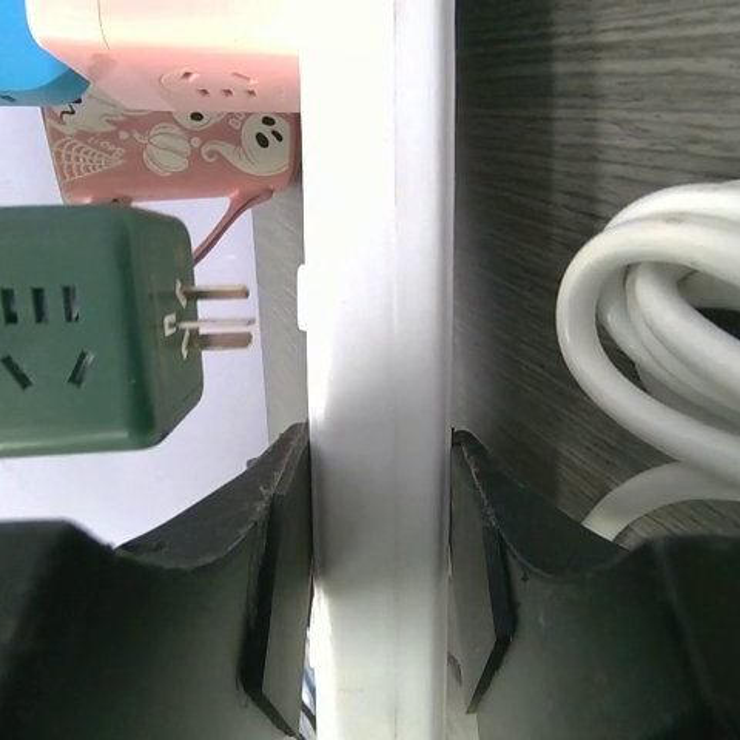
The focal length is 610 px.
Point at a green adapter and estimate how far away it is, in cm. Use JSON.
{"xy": [67, 299], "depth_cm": 13.0}
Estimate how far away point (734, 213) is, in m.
0.08
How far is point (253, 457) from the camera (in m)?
0.61
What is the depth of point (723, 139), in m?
0.11
